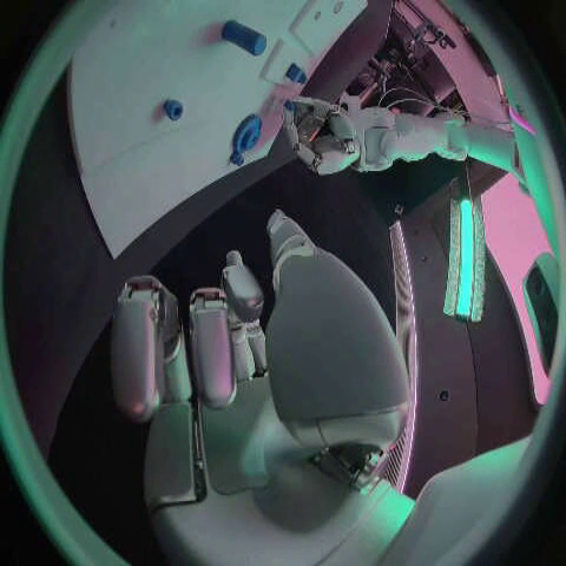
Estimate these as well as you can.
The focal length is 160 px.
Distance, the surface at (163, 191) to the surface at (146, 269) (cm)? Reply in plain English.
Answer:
The distance of the surface at (163, 191) from the surface at (146, 269) is about 12.2 cm.
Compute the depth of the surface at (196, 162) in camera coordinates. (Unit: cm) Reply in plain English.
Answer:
Measured from the camera, the surface at (196, 162) is 17.1 cm away.
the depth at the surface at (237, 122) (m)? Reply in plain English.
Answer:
Seen from the camera, the surface at (237, 122) lies at a depth of 0.180 m.
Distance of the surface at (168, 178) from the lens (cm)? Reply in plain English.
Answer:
The surface at (168, 178) lies at roughly 14.6 cm from the camera.
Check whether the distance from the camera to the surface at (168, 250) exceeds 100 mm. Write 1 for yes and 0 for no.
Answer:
1
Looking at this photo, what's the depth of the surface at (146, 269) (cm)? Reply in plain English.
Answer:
The surface at (146, 269) sits 21.0 cm from the camera.
